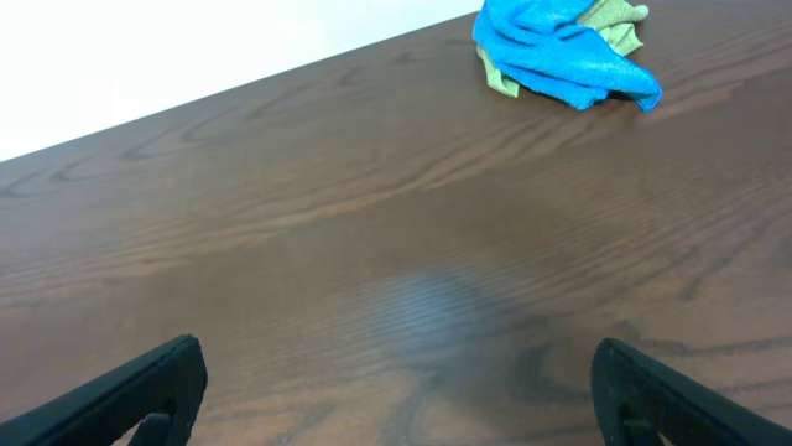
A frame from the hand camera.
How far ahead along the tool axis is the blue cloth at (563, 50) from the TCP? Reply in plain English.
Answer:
39.4 cm ahead.
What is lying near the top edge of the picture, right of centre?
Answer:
It is a crumpled blue cloth with a pale green cloth bunched up beneath it.
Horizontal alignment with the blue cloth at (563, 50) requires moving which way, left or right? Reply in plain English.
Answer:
Right, no doubt.
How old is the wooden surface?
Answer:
The photo doesn't show how old the wooden surface is, so I can't tell.
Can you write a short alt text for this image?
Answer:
A gripper's two dark fingers reach over a mostly bare brown wood-grain surface with some crumpled fabric at the far side.
